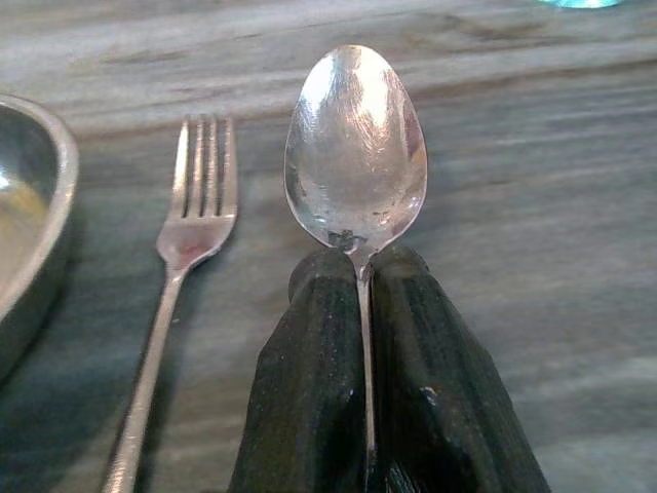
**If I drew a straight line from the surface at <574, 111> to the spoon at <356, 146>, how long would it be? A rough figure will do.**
4 in

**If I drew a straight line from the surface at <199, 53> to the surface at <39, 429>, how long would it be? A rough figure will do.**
8 in

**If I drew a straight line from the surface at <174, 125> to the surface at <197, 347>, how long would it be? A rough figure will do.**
4 in

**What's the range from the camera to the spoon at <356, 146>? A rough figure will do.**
5 in

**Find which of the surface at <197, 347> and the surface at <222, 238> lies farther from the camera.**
the surface at <222, 238>

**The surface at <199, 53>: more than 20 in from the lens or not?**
no

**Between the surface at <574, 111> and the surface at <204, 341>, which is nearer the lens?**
the surface at <204, 341>

